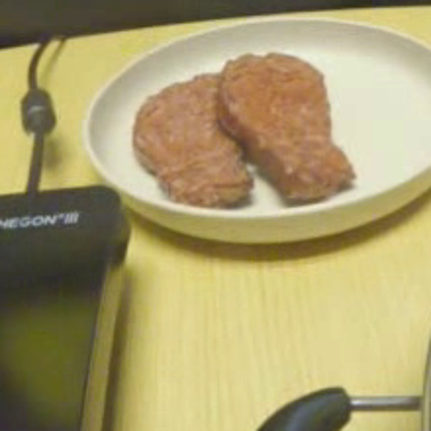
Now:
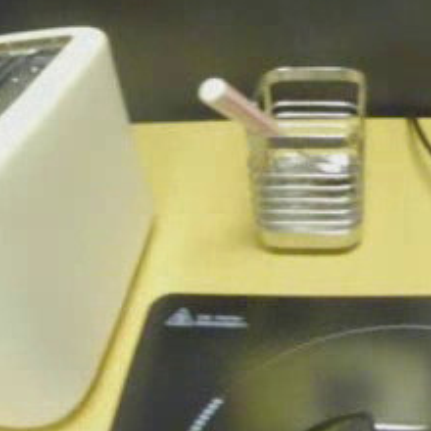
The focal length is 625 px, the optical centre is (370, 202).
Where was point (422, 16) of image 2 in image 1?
out of view
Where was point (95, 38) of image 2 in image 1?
out of view
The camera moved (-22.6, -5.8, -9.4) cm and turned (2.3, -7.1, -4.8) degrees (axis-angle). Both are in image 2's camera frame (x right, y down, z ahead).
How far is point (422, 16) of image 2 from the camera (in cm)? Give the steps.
Match in image 1: out of view, so can't triangulate
Depth by eye ≈ 53.9 cm
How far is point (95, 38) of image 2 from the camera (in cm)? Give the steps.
Match in image 1: out of view, so can't triangulate
Depth by eye ≈ 35.3 cm
